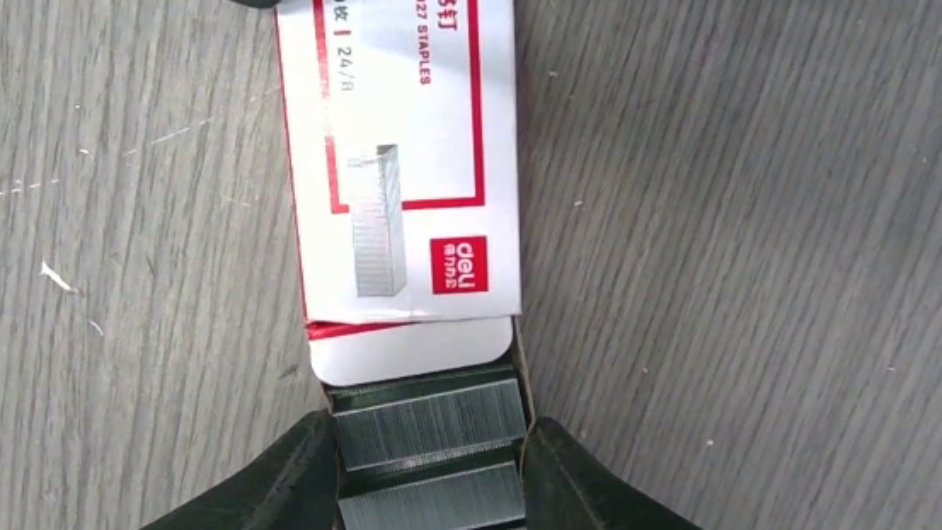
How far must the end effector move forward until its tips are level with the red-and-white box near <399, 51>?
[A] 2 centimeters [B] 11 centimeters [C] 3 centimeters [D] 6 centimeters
[C]
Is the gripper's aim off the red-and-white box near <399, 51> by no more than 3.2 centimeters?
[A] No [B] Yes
[A]
